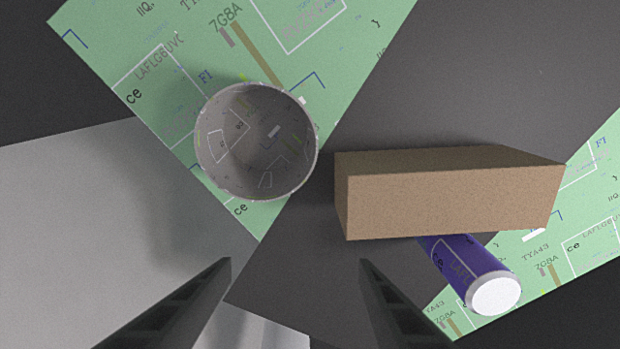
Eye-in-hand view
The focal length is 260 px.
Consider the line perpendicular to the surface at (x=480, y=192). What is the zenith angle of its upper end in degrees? 0
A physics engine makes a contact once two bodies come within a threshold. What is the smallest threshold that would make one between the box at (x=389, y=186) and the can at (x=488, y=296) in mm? 9
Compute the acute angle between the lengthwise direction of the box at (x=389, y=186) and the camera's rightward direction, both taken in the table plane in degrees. 2
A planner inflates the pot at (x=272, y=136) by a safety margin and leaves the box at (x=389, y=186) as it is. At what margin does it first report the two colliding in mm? 32
